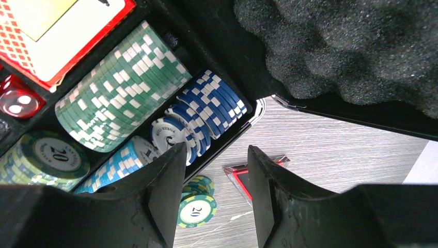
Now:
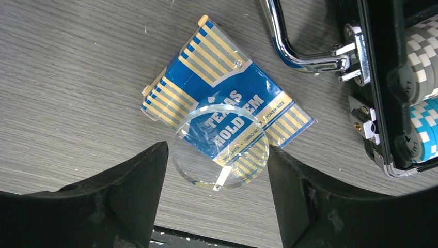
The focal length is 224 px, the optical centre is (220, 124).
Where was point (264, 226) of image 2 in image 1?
out of view
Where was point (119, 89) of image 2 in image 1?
out of view
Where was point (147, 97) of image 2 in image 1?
out of view
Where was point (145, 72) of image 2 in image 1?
out of view
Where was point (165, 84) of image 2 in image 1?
out of view
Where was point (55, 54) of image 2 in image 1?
out of view
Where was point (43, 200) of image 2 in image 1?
on the gripper
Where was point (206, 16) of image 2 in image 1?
out of view
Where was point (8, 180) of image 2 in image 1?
out of view
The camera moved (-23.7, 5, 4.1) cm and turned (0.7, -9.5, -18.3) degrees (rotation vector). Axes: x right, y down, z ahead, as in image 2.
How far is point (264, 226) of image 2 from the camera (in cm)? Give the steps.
Match in image 1: out of view, so can't triangulate
Estimated depth ~ 22.7 cm
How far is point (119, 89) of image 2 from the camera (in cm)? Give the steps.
Match in image 1: out of view, so can't triangulate
Estimated depth ~ 15.3 cm
